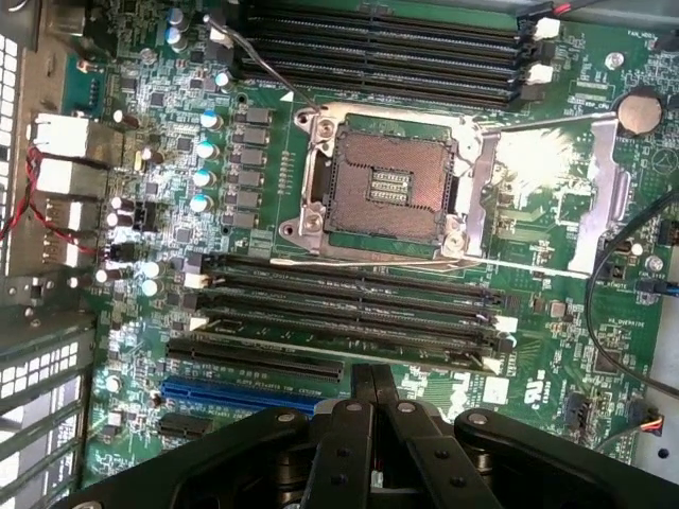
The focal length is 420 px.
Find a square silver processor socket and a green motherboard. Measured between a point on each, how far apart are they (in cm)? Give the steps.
Square silver processor socket: pixel (387, 191), depth ≈ 20.7 cm
Green motherboard: pixel (552, 159), depth ≈ 20.3 cm
Difference in the image plane ≈ 8.2 cm
Depth difference = 20.7 - 20.3 = 0.4 cm
Distance = sqrt(difference in the image plane^2 + depth difference^2) = sqrt(8.2^2 + 0.4^2) = 8.2 cm
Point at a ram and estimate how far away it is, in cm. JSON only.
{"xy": [342, 343], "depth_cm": 21.0}
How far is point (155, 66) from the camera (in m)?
0.210
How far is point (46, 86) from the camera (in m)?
0.188
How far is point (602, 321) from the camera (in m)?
0.206
